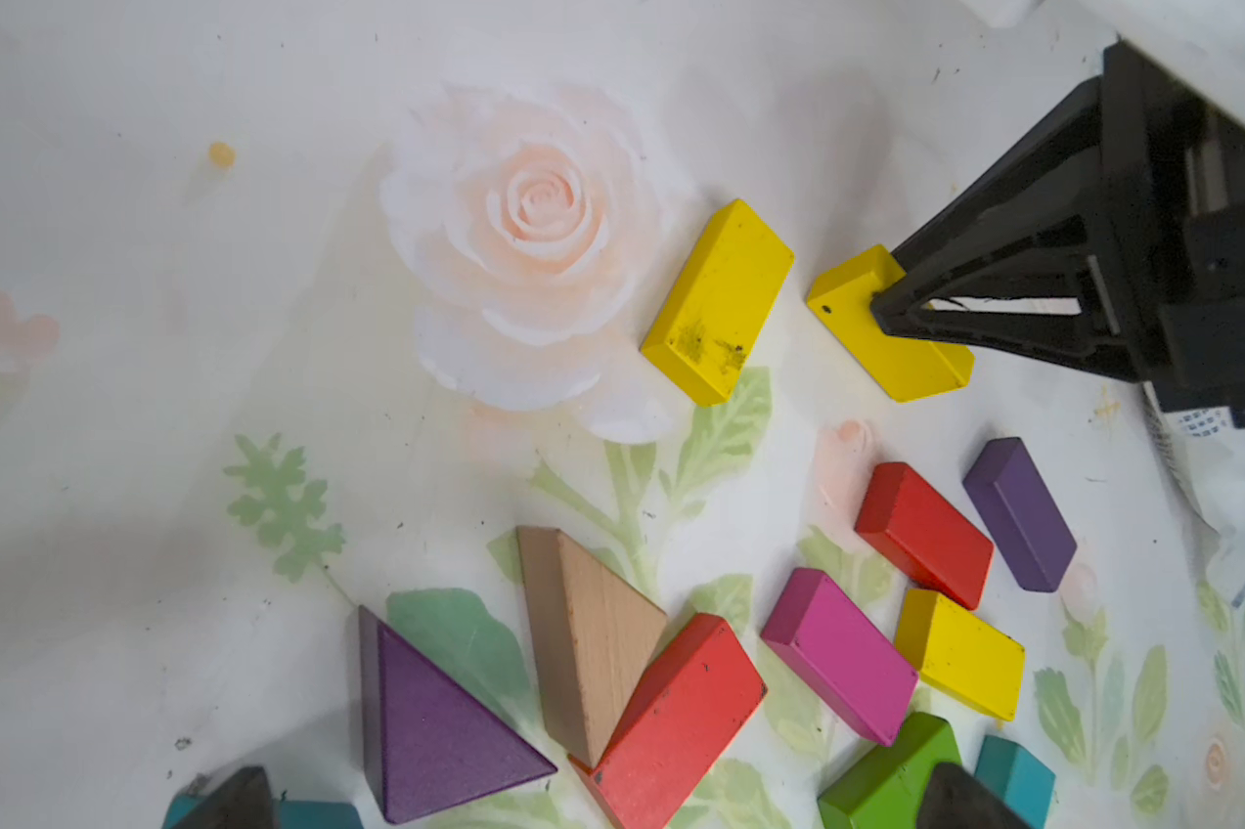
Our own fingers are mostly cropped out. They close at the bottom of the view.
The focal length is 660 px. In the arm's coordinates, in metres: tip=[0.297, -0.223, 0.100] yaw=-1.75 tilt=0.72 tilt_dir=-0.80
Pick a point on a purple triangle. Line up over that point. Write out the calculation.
Purple triangle: at (446, 753)
Going straight down, the gripper lands at: (478, 691)
Gap right in the picture: about -0.008 m
Gap up in the picture: about -0.013 m
Picture right, in the arm's axes = (cos(yaw), sin(yaw)) = (cos(-1.75), sin(-1.75)) = (-0.178, -0.984)
Picture up, in the arm's axes = (-sin(yaw), cos(yaw)) = (0.984, -0.178)
Move = gap right * picture right + gap up * picture up = -0.008 * (-0.178, -0.984) + (-0.013) * (0.984, -0.178) = (-0.011, 0.010) m
Goal = tip + move = (0.297, -0.223) + (-0.011, 0.010) = (0.286, -0.213) m
Length of the move = sqrt((-0.011)^2 + 0.010^2) = 0.015 m
Already lined up (within 0.02 m)? 0.015 < 0.02, so yes
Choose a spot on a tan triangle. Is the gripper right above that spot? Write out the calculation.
Tan triangle: at (597, 627)
Going straight down, the gripper lands at: (478, 691)
Gap right in the picture: about 0.031 m
Gap up in the picture: about 0.011 m
Picture right, in the arm's axes = (cos(yaw), sin(yaw)) = (cos(-1.75), sin(-1.75)) = (-0.178, -0.984)
Picture up, in the arm's axes = (-sin(yaw), cos(yaw)) = (0.984, -0.178)
Move = gap right * picture right + gap up * picture up = 0.031 * (-0.178, -0.984) + 0.011 * (0.984, -0.178) = (0.005, -0.032) m
Goal = tip + move = (0.297, -0.223) + (0.005, -0.032) = (0.302, -0.255) m
Length of the move = sqrt(0.005^2 + (-0.032)^2) = 0.032 m
Lined up (within 0.02 m)? 0.032 >= 0.02, so no
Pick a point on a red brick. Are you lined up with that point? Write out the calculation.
Red brick: at (910, 524)
Going straight down, the gripper lands at: (478, 691)
Gap right in the picture: about 0.173 m
Gap up in the picture: about 0.032 m
Picture right, in the arm's axes = (cos(yaw), sin(yaw)) = (cos(-1.75), sin(-1.75)) = (-0.178, -0.984)
Picture up, in the arm's axes = (-sin(yaw), cos(yaw)) = (0.984, -0.178)
Move = gap right * picture right + gap up * picture up = 0.173 * (-0.178, -0.984) + 0.032 * (0.984, -0.178) = (0.001, -0.176) m
Goal = tip + move = (0.297, -0.223) + (0.001, -0.176) = (0.298, -0.399) m
Length of the move = sqrt(0.001^2 + (-0.176)^2) = 0.176 m
Lined up (within 0.02 m)? 0.176 >= 0.02, so no
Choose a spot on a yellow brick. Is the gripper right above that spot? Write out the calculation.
Yellow brick: at (727, 288)
Going straight down, the gripper lands at: (478, 691)
Gap right in the picture: about 0.087 m
Gap up in the picture: about 0.107 m
Picture right, in the arm's axes = (cos(yaw), sin(yaw)) = (cos(-1.75), sin(-1.75)) = (-0.178, -0.984)
Picture up, in the arm's axes = (-sin(yaw), cos(yaw)) = (0.984, -0.178)
Move = gap right * picture right + gap up * picture up = 0.087 * (-0.178, -0.984) + 0.107 * (0.984, -0.178) = (0.090, -0.105) m
Goal = tip + move = (0.297, -0.223) + (0.090, -0.105) = (0.387, -0.328) m
Length of the move = sqrt(0.090^2 + (-0.105)^2) = 0.138 m
Lined up (within 0.02 m)? 0.138 >= 0.02, so no
